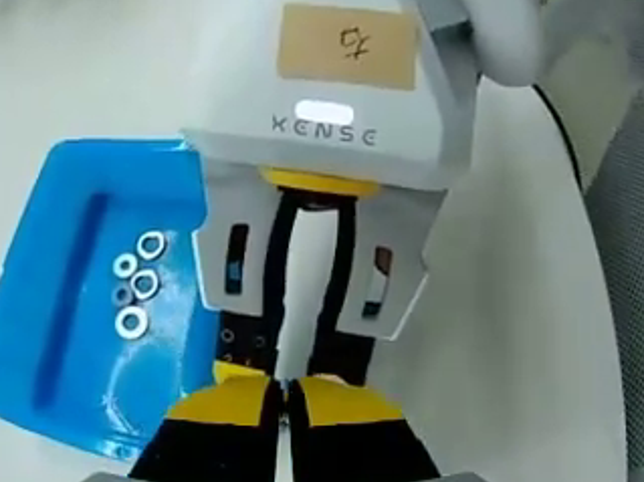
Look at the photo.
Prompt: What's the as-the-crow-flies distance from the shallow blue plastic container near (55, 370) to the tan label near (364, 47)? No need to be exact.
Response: 9 inches

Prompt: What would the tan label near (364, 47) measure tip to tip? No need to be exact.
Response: 1 inch

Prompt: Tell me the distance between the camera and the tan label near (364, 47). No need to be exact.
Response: 3 inches

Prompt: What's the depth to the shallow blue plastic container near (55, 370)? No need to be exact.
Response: 8 inches

